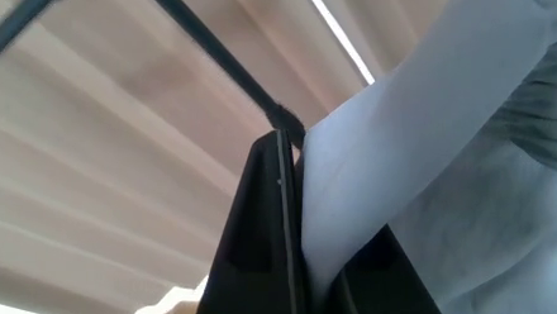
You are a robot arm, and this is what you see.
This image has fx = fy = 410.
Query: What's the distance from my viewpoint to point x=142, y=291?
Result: 55.7 inches
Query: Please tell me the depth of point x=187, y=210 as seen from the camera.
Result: 42.4 inches
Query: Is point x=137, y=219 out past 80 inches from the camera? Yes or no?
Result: no
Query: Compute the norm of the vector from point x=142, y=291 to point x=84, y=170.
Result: 27.5 inches
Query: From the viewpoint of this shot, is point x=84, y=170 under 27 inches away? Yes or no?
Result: no
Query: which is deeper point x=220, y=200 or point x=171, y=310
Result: point x=171, y=310
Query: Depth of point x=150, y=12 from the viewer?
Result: 25.5 inches
